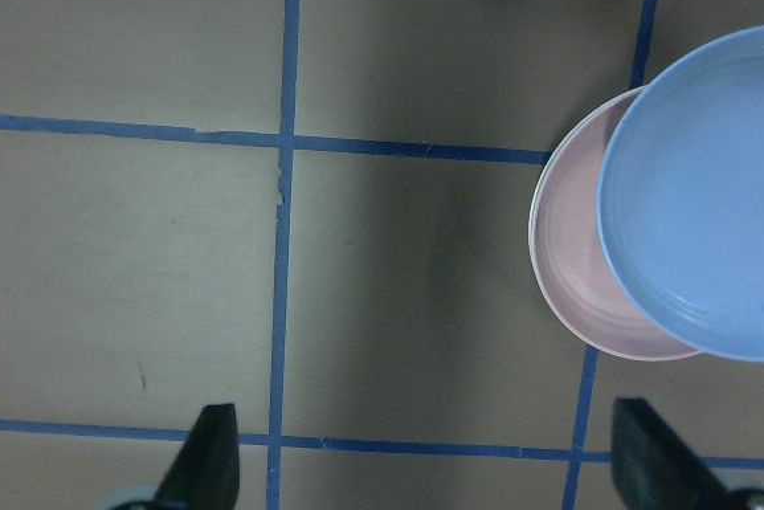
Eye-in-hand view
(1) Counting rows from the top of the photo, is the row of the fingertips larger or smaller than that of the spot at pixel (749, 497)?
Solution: smaller
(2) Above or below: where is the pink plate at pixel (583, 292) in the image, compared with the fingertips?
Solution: above
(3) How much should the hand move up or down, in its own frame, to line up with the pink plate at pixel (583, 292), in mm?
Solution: 46 millimeters down
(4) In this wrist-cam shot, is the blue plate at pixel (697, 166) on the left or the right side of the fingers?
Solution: right
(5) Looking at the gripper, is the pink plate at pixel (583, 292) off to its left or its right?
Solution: right
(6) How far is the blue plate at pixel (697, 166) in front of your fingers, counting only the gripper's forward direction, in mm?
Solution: 283 millimeters
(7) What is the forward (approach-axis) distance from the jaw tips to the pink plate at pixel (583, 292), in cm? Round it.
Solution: 29 centimeters
